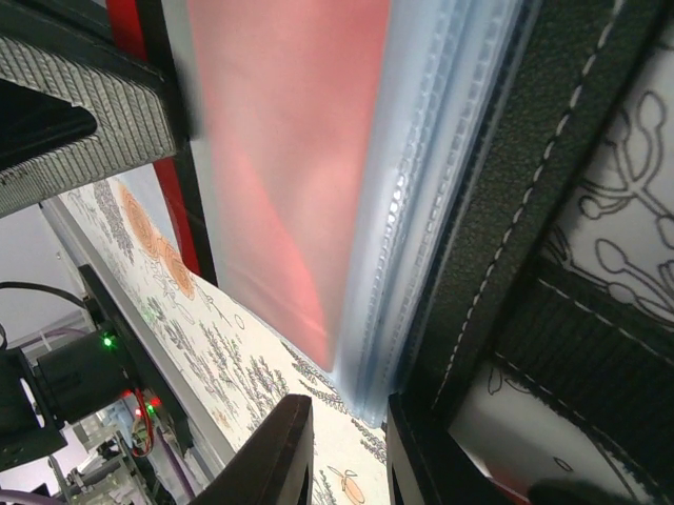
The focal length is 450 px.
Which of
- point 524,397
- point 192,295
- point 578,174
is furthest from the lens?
point 192,295

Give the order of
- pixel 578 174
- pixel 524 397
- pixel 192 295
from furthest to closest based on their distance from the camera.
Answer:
pixel 192 295
pixel 524 397
pixel 578 174

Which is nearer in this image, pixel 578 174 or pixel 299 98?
pixel 578 174

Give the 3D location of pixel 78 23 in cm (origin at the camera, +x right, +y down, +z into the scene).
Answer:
(-4.7, -4.2, 8.4)

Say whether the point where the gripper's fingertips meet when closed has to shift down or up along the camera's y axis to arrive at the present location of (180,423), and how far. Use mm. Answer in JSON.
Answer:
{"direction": "down", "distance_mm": 90}

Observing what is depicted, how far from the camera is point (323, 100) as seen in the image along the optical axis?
0.231 feet

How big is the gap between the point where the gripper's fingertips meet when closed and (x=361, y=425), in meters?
0.030

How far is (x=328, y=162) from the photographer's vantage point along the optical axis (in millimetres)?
75

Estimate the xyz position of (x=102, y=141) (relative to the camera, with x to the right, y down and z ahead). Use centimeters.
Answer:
(-4.6, -2.2, 8.9)

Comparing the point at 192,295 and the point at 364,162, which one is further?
the point at 192,295

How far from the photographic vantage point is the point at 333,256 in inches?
3.33

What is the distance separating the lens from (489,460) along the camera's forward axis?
0.276ft

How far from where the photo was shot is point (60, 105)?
0.088 metres

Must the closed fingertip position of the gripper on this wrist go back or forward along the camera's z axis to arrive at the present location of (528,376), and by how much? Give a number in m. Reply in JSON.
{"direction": "back", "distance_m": 0.027}

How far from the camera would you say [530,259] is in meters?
0.059

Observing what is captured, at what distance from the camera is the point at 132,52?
3.32 inches

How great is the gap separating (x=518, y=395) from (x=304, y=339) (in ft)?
0.172

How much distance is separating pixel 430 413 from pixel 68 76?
87 mm

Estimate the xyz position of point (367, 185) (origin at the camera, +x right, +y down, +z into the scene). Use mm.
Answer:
(5, -10, 70)

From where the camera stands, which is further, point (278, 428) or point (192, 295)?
point (192, 295)

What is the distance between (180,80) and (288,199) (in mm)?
32

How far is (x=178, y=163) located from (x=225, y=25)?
0.042 m

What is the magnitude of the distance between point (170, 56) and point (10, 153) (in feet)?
0.128

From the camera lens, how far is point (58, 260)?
0.647 m

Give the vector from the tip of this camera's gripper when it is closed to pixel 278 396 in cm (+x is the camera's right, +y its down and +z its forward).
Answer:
(-2.5, 1.8, 7.0)

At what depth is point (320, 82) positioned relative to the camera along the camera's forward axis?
0.227 feet

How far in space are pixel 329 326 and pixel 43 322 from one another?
2.352ft
